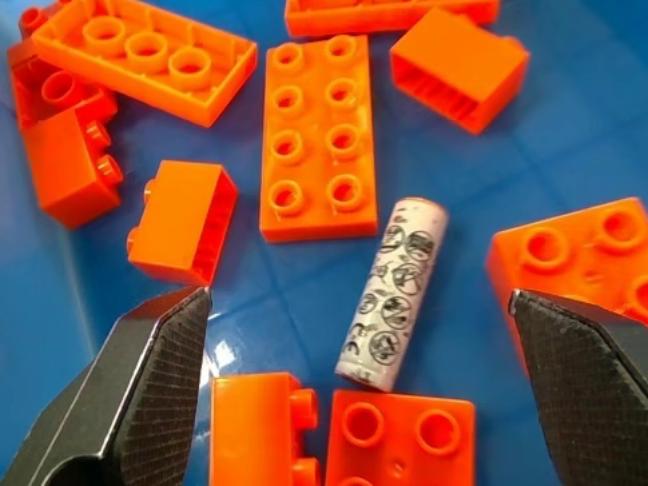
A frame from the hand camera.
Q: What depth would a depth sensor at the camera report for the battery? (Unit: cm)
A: roughly 13.2 cm
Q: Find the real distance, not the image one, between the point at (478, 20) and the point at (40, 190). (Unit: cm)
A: roughly 14.4 cm
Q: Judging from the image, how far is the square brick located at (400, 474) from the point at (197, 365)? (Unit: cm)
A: roughly 5.3 cm
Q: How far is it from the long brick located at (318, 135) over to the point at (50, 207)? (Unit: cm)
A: roughly 8.3 cm
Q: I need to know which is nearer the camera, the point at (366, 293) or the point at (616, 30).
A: the point at (366, 293)
